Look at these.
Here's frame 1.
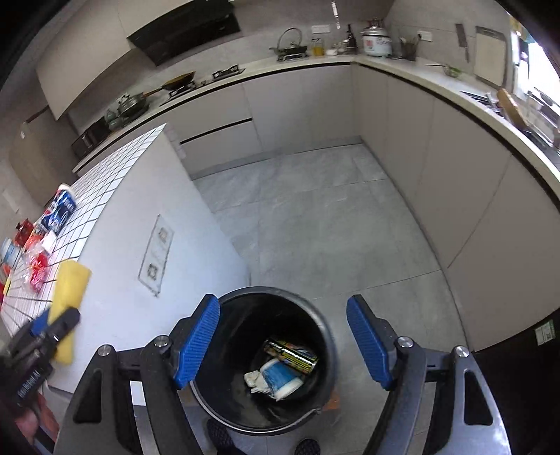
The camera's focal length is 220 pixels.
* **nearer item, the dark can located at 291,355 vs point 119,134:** The dark can located at 291,355.
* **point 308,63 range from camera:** 113.0 cm.
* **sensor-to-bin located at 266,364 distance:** 44.9 cm.
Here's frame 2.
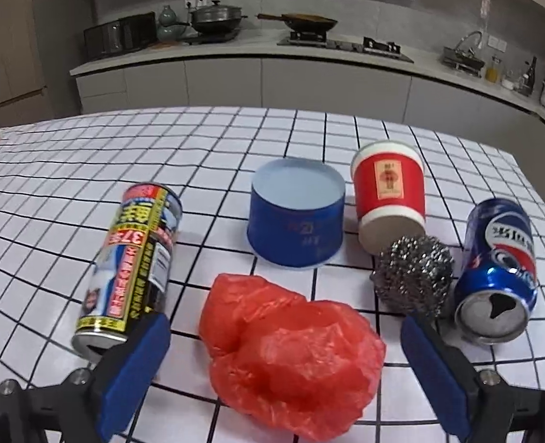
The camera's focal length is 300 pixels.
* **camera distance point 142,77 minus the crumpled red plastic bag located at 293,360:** 135.2 cm.
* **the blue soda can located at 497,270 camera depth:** 13.7 cm.
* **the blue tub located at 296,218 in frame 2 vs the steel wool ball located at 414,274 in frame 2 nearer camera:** The steel wool ball.
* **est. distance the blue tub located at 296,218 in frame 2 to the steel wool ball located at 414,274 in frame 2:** 8.3 cm.
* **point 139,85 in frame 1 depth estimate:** 137.5 cm.
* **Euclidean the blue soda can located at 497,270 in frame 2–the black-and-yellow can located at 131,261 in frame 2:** 21.7 cm.
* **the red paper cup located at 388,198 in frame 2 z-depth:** 19.9 cm.
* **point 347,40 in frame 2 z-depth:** 154.5 cm.
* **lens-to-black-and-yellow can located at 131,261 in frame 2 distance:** 15.7 cm.
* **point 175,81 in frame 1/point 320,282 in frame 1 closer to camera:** Point 320,282 in frame 1.
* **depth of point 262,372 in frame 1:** 43.3 cm.
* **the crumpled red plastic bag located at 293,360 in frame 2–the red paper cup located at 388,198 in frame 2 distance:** 13.5 cm.
